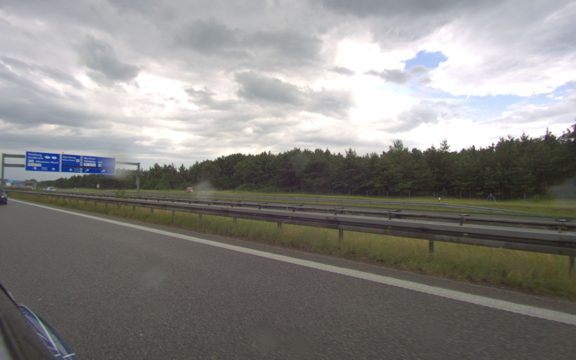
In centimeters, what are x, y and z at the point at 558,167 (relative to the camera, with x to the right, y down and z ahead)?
(3781, -172, 4273)

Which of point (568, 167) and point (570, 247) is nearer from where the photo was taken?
point (570, 247)

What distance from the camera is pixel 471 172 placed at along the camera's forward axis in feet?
152

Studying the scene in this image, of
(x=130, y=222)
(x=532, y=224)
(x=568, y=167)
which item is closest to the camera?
(x=532, y=224)

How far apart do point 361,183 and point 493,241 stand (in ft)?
165

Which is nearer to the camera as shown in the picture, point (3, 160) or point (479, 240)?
point (479, 240)

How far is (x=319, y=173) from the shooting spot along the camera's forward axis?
6166 cm

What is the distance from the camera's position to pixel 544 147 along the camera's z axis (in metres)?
43.9

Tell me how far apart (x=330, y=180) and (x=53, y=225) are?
171ft

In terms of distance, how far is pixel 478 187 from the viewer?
146 ft

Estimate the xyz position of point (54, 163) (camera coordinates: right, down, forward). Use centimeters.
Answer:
(-6155, -439, 7892)

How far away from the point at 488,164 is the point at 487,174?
2709 mm

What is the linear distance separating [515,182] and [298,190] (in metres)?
37.7

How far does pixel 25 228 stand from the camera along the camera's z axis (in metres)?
10.5

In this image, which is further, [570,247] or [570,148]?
[570,148]

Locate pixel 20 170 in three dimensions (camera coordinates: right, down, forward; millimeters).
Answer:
(-66476, -2386, 74078)

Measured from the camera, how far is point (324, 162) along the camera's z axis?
6037 cm

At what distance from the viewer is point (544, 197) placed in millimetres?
38977

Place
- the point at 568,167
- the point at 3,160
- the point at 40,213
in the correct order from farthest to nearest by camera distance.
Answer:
the point at 3,160
the point at 568,167
the point at 40,213

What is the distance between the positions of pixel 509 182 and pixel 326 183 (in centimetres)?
2854

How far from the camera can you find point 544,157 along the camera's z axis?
4354 cm

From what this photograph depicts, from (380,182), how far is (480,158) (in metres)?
15.6

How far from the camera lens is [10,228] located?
10.3 m
